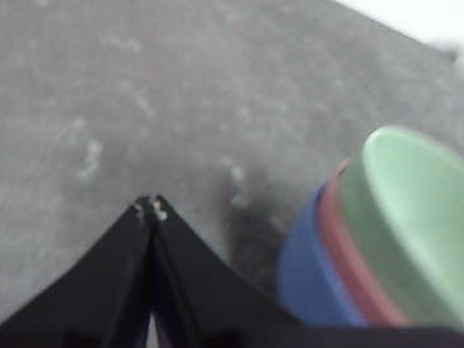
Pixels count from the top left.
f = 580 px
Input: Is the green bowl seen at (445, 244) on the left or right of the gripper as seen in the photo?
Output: Right.
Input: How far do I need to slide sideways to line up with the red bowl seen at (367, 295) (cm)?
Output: Right by 9.6 centimetres.
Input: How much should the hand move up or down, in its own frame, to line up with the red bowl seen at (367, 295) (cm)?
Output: Down by 10.0 centimetres.
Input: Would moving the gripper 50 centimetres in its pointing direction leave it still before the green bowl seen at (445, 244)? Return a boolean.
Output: False
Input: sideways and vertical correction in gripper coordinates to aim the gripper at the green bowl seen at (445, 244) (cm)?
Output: Right by 18.5 centimetres, then down by 14.4 centimetres.
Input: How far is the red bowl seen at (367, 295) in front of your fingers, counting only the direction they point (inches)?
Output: About 3.8 inches.
